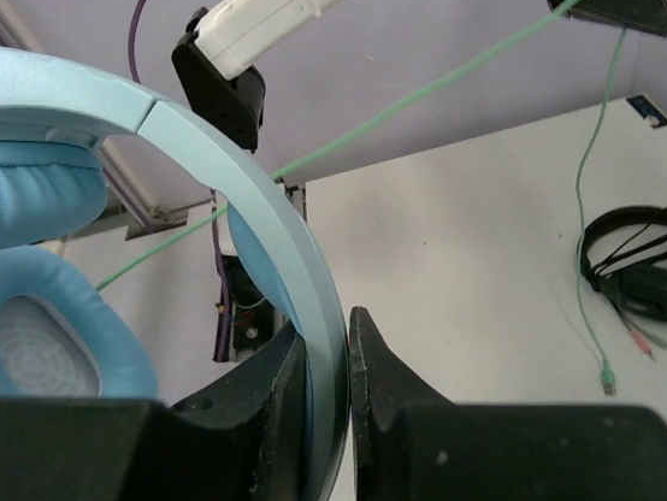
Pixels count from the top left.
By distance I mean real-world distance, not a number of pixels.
(1) Calculate the distance from the point at [21, 30] to the point at [152, 277]. Tell me briefly.
Solution: Around 46.0cm.
(2) Tell me the distance from the viewpoint to the point at [167, 367]. Answer in a sentence.
Solution: It's 78.4cm away.
(3) distance camera the point at [181, 424]
Tell me briefly.
Solution: Estimated at 4.2cm.
